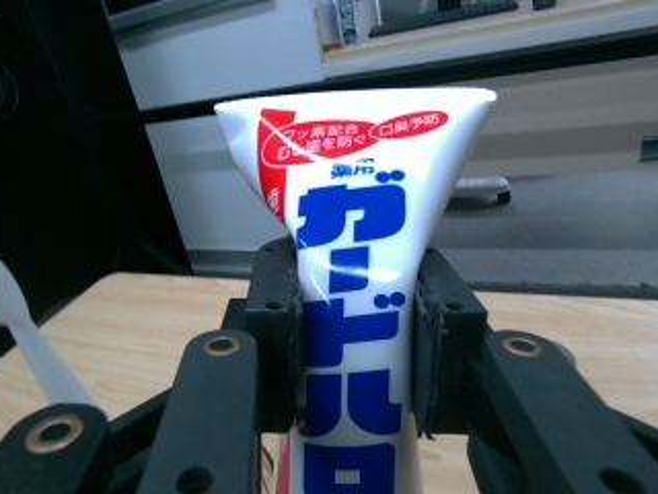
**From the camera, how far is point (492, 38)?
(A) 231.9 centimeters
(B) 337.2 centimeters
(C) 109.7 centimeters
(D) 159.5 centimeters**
C

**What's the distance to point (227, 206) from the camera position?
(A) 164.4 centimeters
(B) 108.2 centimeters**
A

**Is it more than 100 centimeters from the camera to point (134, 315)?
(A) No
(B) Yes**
A

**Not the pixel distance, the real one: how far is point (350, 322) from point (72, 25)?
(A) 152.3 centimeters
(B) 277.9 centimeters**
A

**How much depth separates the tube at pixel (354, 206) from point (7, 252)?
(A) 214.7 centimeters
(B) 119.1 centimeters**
B

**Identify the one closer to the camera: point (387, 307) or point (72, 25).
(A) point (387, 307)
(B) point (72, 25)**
A

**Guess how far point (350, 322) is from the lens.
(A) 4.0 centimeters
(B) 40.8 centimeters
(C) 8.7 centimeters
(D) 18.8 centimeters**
C

